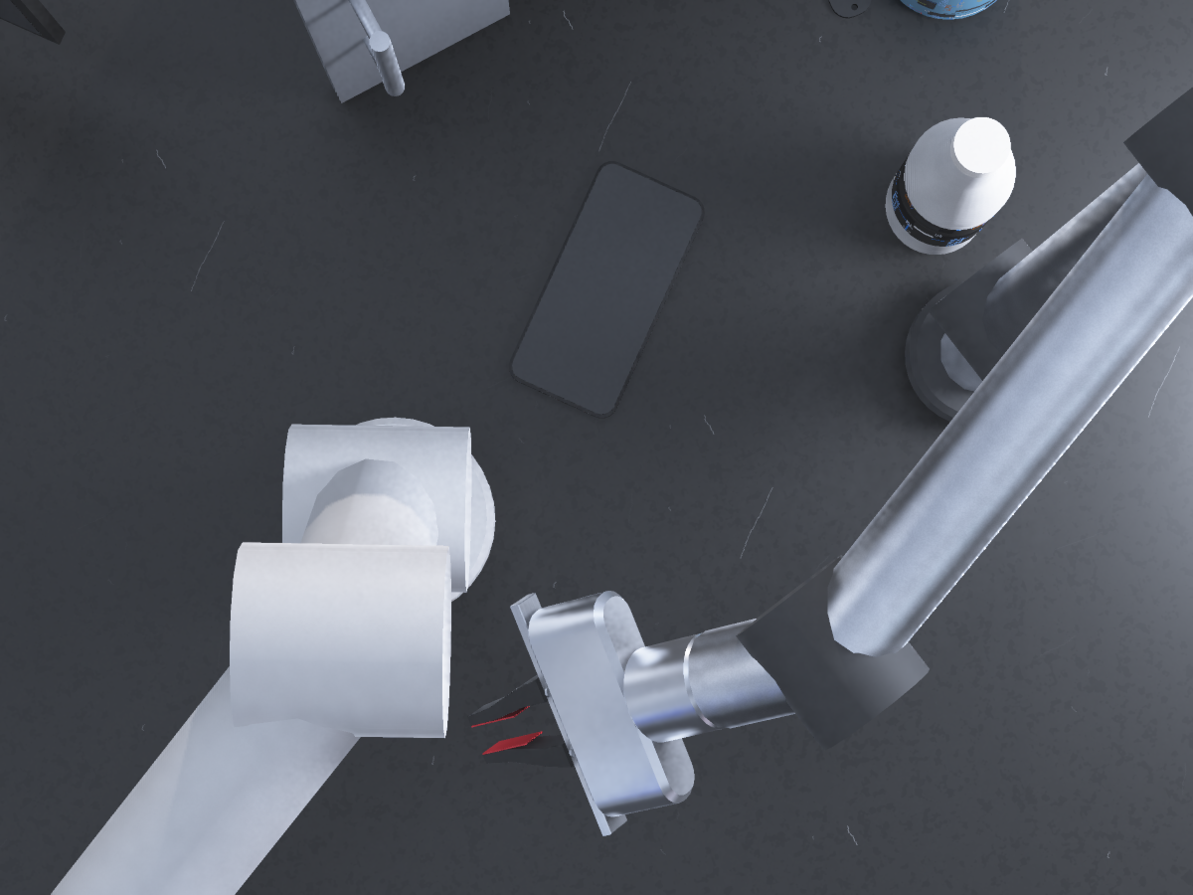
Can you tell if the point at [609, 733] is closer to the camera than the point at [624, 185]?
yep
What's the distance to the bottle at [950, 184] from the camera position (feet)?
approximately 5.8 ft
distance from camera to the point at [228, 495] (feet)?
approximately 6.3 ft
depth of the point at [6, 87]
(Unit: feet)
approximately 6.4 ft
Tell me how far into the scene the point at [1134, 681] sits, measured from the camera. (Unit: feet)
approximately 6.3 ft
